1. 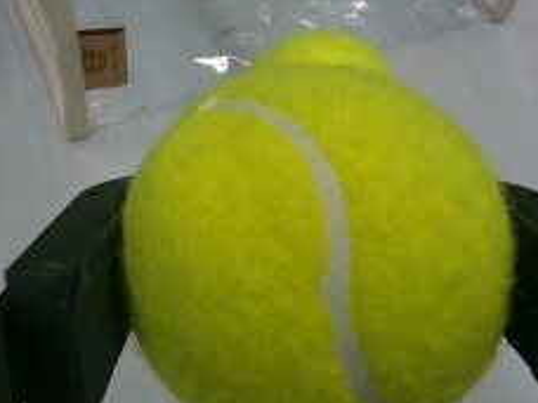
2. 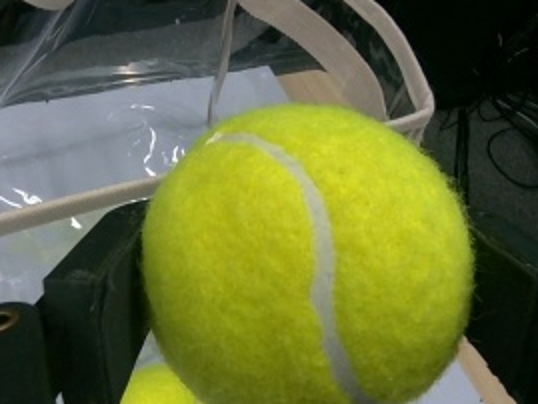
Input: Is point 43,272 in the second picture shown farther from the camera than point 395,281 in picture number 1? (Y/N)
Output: Y
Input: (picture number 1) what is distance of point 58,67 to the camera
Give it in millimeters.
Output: ~182 millimetres
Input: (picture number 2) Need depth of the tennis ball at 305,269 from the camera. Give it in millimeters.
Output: ~64 millimetres
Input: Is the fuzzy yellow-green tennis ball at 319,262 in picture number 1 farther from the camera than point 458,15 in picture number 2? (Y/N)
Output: N
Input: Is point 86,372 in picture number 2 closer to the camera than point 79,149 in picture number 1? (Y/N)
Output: Y
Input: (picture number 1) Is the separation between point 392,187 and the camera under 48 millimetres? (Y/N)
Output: N
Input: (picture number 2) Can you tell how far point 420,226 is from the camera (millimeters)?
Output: ~68 millimetres
